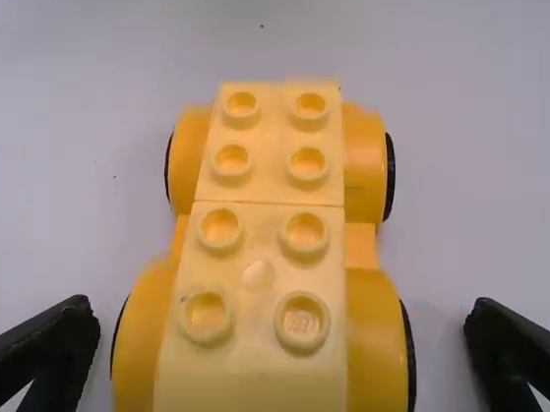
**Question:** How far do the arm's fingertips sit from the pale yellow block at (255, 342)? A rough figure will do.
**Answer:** ~3 centimetres

